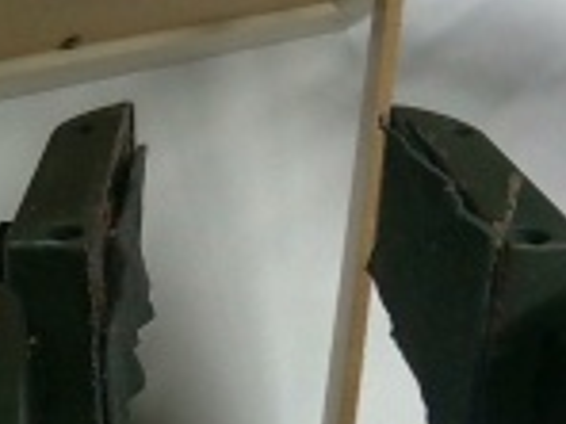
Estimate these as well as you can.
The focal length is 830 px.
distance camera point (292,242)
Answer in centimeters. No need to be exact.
~24 centimeters.
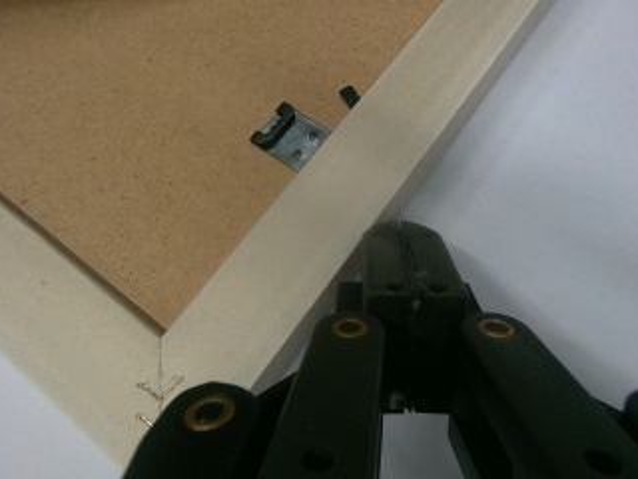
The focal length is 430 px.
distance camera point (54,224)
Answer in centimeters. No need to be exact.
~12 centimeters.
